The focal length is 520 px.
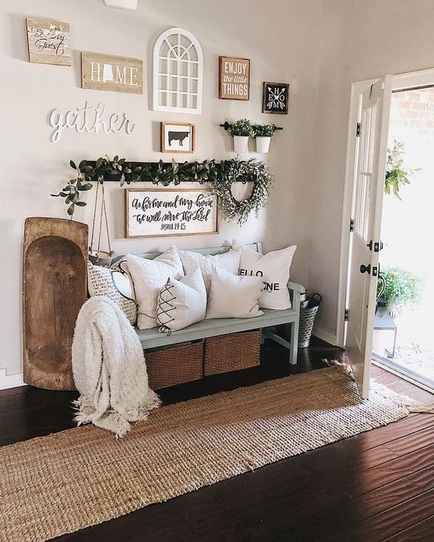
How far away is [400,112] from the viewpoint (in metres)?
4.66

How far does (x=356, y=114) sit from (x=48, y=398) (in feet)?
9.58

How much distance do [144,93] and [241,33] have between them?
35.8 inches

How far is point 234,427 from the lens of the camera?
9.49 ft

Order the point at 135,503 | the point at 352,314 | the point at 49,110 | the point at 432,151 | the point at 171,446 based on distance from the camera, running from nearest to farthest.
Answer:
the point at 135,503
the point at 171,446
the point at 49,110
the point at 352,314
the point at 432,151

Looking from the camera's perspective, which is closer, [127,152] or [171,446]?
[171,446]

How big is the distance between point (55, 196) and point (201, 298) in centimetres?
113

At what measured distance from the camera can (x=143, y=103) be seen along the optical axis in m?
3.48

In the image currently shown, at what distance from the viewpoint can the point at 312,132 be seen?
426 cm

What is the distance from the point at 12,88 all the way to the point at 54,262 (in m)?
1.07

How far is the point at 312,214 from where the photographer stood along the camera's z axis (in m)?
4.37

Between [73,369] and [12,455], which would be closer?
[12,455]

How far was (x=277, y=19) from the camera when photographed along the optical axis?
391 centimetres

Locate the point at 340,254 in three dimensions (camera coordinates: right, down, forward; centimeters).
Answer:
(97, -13, 411)

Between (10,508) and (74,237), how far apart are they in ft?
5.13

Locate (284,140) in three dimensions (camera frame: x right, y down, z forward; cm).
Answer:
(53, -104, 414)

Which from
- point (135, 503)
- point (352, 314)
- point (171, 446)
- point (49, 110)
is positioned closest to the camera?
point (135, 503)

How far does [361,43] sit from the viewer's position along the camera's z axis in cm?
375

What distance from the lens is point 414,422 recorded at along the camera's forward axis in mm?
3027

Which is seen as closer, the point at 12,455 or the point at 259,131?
the point at 12,455

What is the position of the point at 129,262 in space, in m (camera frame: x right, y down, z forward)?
(-0.56, -0.05, 3.35)

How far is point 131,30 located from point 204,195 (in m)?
1.20

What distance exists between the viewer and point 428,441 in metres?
2.83
